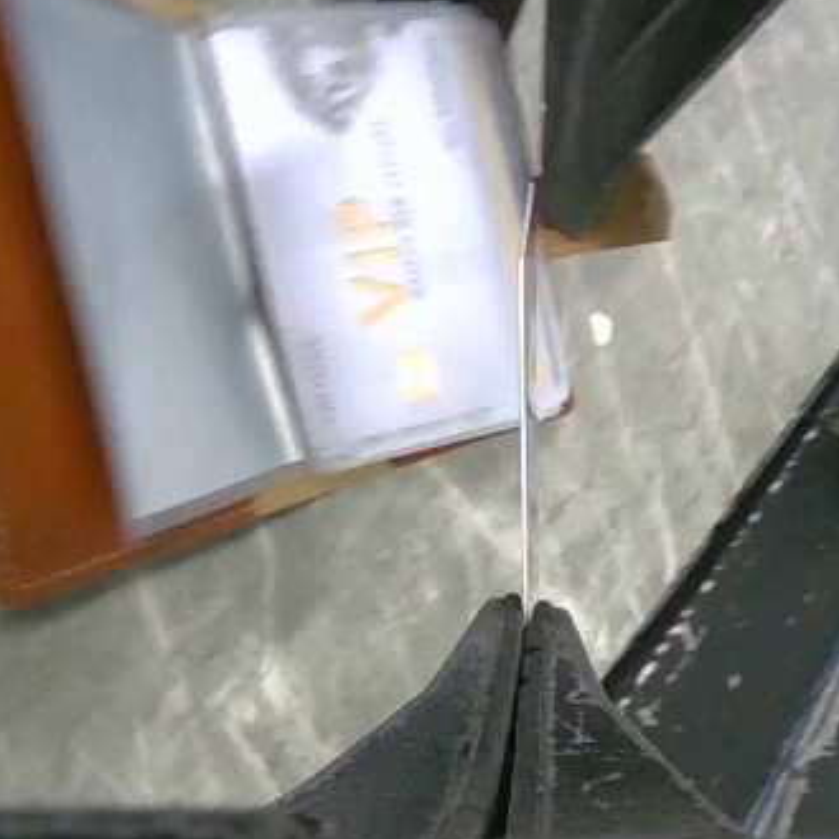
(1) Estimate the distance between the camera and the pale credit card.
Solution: 235mm or so.
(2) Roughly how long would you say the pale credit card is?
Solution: 95mm or so.
